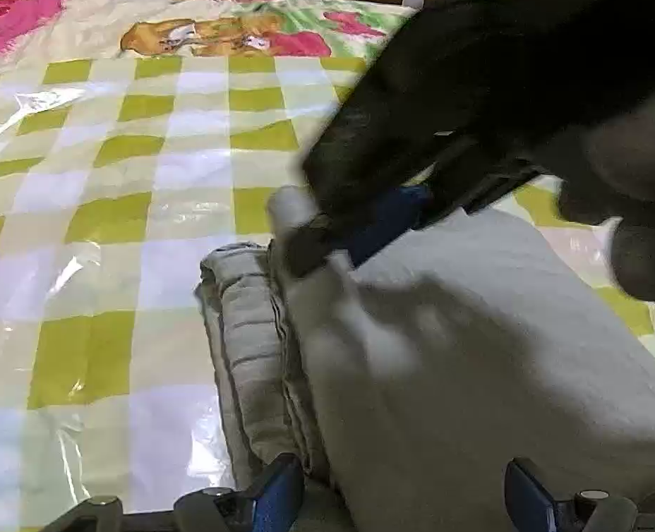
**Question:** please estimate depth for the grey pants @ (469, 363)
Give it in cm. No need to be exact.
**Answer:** 22

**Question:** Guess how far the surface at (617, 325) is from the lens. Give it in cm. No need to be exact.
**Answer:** 25

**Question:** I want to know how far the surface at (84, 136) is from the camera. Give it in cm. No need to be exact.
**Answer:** 43

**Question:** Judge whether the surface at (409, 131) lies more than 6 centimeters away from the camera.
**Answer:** yep

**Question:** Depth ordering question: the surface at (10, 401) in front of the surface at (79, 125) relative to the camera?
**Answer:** yep

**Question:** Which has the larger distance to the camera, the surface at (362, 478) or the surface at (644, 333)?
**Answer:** surface at (644, 333)

